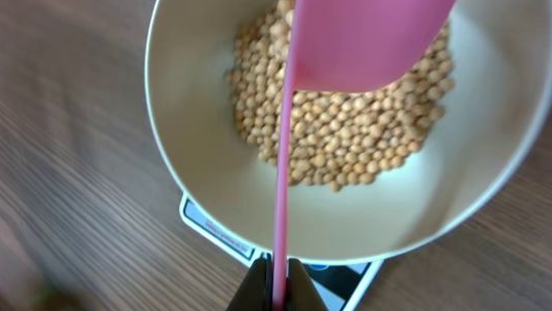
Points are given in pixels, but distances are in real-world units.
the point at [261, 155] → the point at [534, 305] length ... 18.6 cm
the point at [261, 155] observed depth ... 20.0 cm
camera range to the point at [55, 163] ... 34.7 cm
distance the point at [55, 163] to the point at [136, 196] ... 11.4 cm
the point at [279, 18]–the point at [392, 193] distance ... 11.7 cm
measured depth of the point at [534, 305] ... 19.7 cm
